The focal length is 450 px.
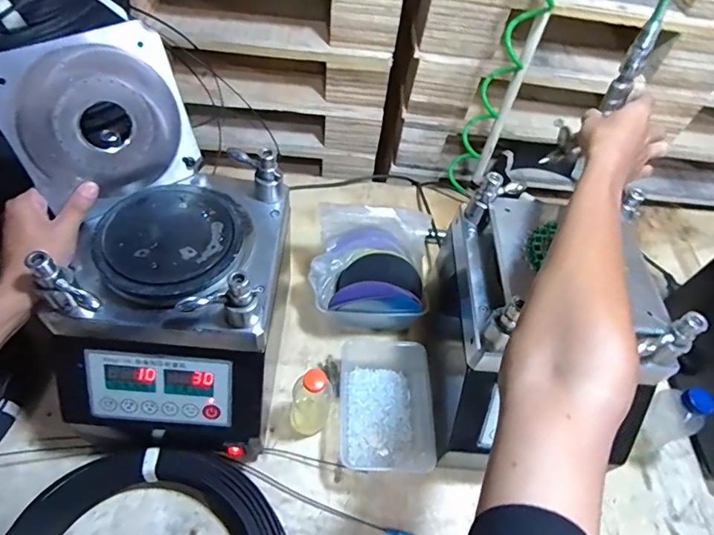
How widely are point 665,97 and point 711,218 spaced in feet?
1.014

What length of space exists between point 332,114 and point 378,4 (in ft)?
0.801

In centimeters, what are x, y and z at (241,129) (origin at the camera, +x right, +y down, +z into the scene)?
(-26.7, -31.8, 104.8)

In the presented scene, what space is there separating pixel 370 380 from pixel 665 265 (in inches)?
25.25

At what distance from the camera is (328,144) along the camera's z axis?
3.371ft

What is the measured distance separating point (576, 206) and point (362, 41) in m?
0.594

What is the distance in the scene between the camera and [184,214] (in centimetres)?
48.8

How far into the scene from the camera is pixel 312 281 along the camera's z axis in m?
0.683

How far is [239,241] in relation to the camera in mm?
481

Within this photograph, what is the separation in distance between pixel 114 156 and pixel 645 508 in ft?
2.658

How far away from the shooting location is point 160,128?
51.9 cm

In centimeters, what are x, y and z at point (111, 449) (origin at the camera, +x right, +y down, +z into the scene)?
(-31.3, 23.2, 57.8)

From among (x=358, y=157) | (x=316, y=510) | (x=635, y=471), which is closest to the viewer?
(x=316, y=510)

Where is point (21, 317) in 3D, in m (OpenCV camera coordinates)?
(-0.316, 0.047, 0.428)

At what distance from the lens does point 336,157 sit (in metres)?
1.060

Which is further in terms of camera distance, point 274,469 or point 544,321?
point 274,469

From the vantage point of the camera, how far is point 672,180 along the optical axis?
1.106 m

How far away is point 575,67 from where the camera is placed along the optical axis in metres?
0.870

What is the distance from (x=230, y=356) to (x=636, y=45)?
553 mm

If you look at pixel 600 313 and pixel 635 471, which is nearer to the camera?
pixel 600 313

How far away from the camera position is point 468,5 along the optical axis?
2.531 feet

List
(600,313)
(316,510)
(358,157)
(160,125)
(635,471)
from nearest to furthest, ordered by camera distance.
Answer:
(600,313) → (160,125) → (316,510) → (635,471) → (358,157)
